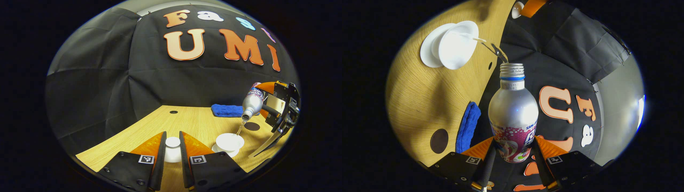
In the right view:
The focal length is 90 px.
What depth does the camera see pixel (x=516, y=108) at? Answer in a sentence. The depth at pixel (x=516, y=108) is 77 mm.
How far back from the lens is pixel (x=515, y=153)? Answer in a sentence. Pixel (x=515, y=153) has a depth from the camera of 94 mm.
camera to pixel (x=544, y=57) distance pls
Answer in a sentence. The estimated depth of pixel (x=544, y=57) from the camera is 620 mm.
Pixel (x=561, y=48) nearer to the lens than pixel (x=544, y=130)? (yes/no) no
